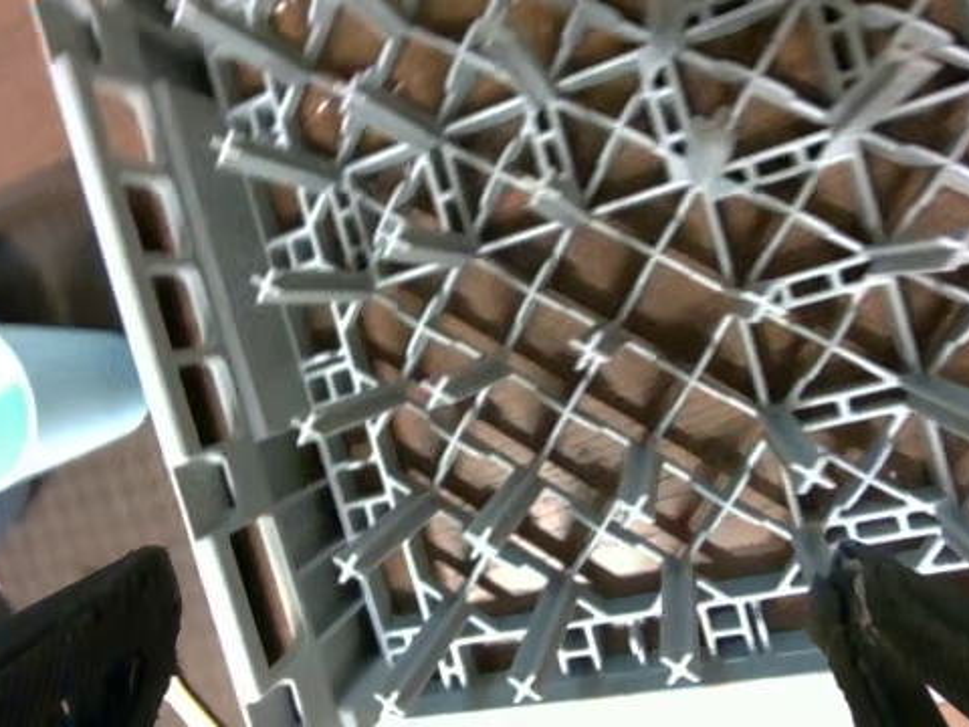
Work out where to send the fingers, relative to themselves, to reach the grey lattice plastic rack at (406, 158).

3.9 centimetres left / 3.1 centimetres up / 24.0 centimetres forward

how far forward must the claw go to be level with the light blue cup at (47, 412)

Approx. 18.0 centimetres

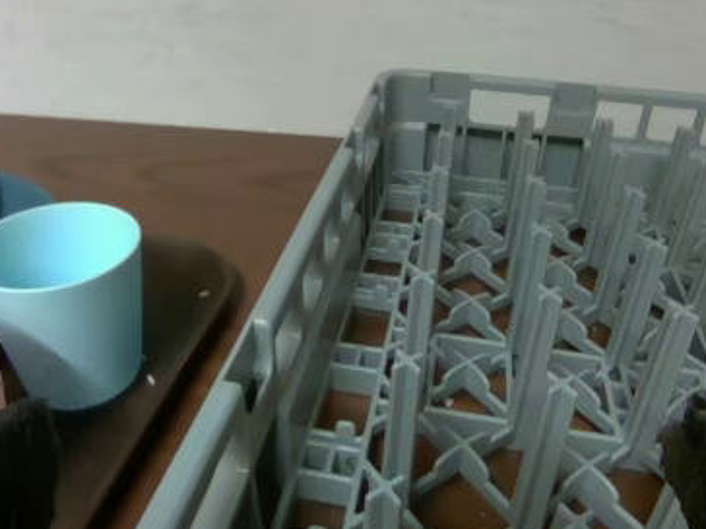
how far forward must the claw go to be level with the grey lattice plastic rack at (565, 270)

Approx. 27.9 centimetres

